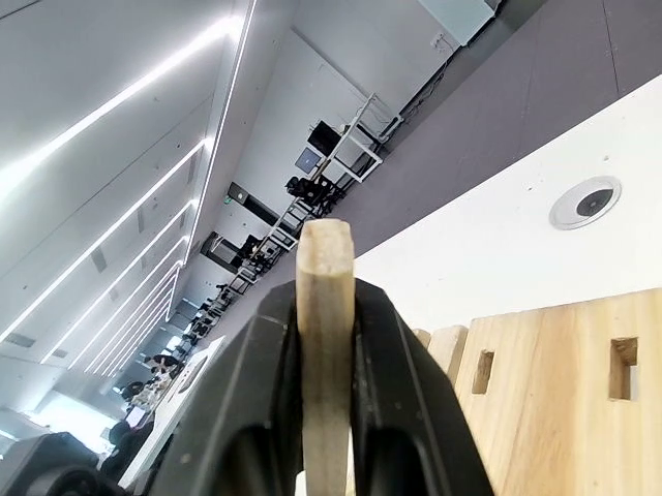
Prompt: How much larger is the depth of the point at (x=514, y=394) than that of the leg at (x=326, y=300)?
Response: 12.4 cm.

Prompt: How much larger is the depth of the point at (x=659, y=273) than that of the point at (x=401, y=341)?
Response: 11.9 cm.

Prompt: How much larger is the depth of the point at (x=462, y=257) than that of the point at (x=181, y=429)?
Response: 32.1 cm.

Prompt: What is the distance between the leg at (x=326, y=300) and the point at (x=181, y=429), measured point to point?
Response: 3.5 cm.

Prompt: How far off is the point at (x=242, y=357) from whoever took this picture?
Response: 6.2 cm.

